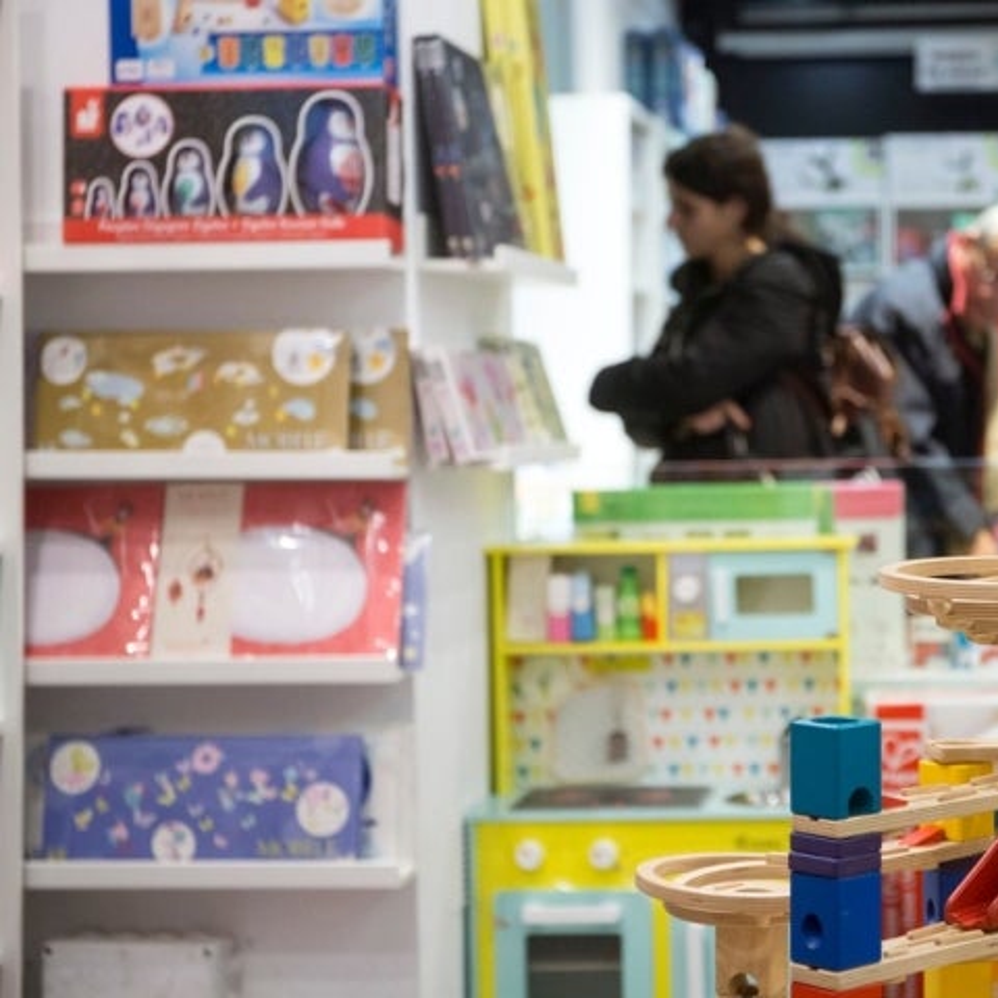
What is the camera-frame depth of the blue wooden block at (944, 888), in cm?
270.5
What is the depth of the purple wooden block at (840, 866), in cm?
225.2
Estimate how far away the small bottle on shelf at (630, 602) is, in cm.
432.0
